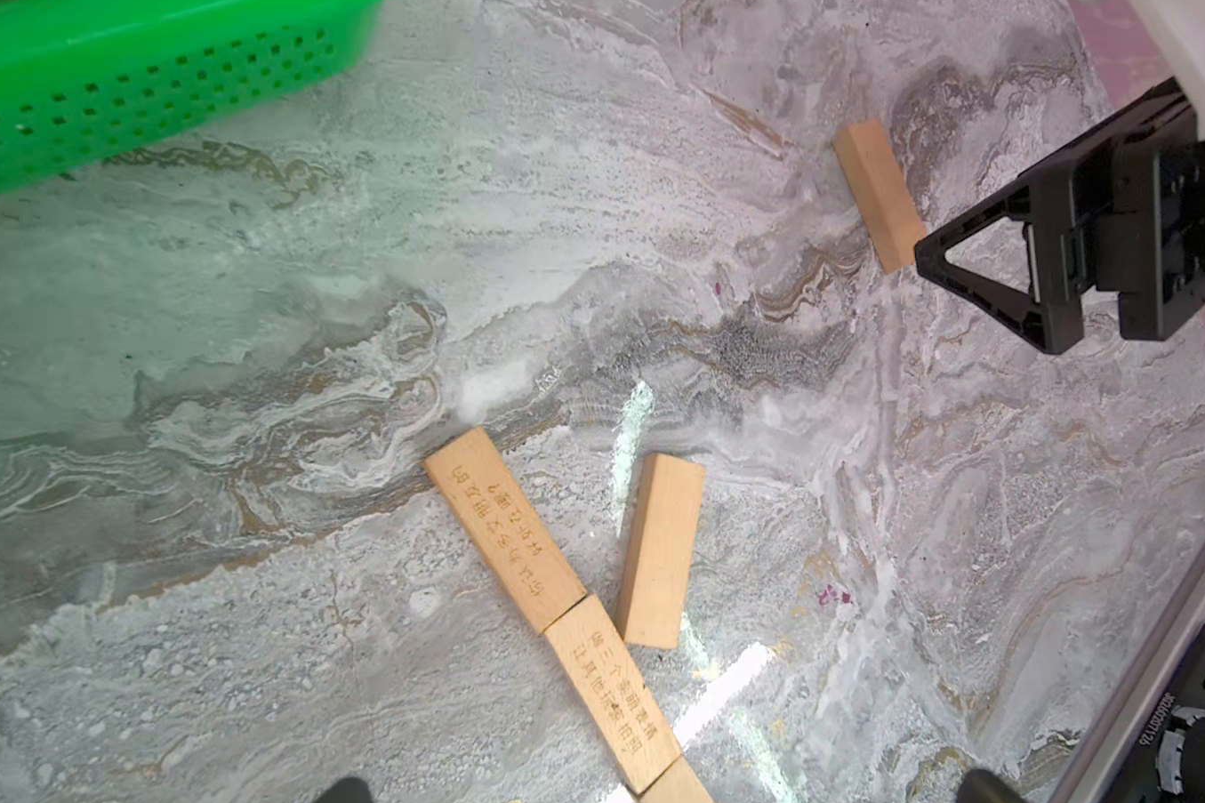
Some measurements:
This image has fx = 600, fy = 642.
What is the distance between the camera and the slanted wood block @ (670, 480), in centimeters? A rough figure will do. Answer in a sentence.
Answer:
I'd say 26 centimetres.
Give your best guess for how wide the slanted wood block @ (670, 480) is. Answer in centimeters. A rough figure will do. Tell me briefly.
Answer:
3 centimetres wide.
